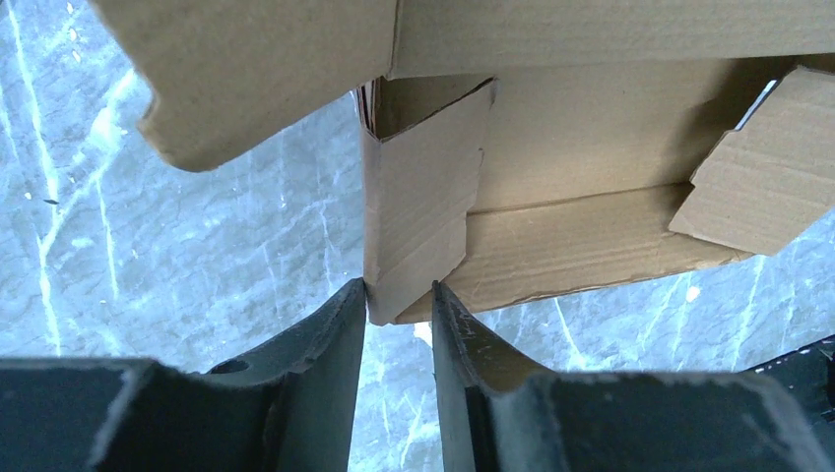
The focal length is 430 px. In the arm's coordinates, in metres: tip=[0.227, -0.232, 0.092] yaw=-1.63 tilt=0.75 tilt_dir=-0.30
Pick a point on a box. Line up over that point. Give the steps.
Box: at (551, 110)
Going straight down, the gripper lands at: (397, 286)
Error right in the picture ≈ 0.064 m
Error up in the picture ≈ 0.065 m
Picture right, in the arm's axes = (cos(yaw), sin(yaw)) = (cos(-1.63), sin(-1.63)) = (-0.059, -0.998)
Picture up, in the arm's axes = (-sin(yaw), cos(yaw)) = (0.998, -0.059)
Move = error right · picture right + error up · picture up = 0.064 · (-0.059, -0.998) + 0.065 · (0.998, -0.059) = (0.061, -0.068) m
New position = tip + move = (0.227, -0.232) + (0.061, -0.068) = (0.288, -0.300) m
Length of the move = √(0.061² + (-0.068)²) = 0.091 m
Already lined up (within 0.02 m)? 0.091 ≥ 0.02, so no
